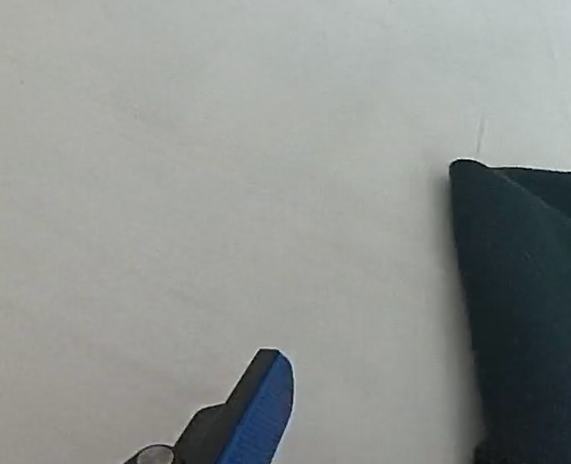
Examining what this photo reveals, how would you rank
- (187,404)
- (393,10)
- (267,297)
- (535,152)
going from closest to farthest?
(187,404)
(267,297)
(535,152)
(393,10)

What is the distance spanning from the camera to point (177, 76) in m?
0.262

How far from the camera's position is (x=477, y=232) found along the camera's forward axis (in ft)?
0.702

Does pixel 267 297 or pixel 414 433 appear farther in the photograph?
pixel 267 297

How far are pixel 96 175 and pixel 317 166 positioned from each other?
101 millimetres

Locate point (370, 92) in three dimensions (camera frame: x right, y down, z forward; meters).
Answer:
(0.046, -0.079, 0.284)

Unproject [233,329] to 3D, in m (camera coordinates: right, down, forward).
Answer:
(-0.019, 0.034, 0.183)

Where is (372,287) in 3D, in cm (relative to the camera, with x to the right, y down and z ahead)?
(3.4, 2.2, 20.4)

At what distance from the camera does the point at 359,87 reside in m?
0.286

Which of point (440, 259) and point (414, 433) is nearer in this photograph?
point (414, 433)

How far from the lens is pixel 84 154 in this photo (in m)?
0.220

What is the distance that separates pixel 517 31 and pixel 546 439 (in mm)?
355

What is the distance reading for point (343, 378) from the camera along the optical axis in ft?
0.583

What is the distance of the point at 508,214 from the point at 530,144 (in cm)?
9.1

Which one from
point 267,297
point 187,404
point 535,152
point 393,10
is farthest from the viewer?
point 393,10

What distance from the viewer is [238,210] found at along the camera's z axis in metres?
0.216

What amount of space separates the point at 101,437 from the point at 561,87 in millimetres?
374

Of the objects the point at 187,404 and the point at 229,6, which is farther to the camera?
the point at 229,6

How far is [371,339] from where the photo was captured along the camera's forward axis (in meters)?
0.190

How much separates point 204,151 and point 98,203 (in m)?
0.055

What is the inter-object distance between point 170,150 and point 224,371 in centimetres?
10.5

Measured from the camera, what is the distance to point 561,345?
0.181m

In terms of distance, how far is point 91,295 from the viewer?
18.0 centimetres
